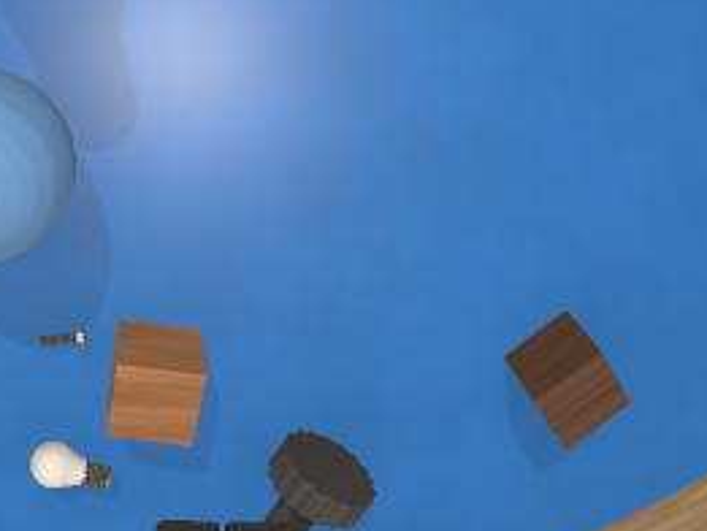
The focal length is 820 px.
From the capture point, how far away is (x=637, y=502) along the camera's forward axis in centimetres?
44.4

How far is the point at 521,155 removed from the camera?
1.085 feet

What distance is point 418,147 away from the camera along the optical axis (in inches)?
12.56

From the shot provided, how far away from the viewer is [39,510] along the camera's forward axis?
1.167 feet

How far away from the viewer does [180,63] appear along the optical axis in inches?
11.15

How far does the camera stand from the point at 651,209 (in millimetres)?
357

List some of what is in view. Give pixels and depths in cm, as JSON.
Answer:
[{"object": "bolt", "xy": [66, 337], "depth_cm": 31.4}, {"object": "block", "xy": [155, 383], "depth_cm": 29.9}, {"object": "cube", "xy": [567, 377], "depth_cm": 34.0}, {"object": "bulb", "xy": [66, 467], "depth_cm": 32.7}]

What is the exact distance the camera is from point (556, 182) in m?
0.340
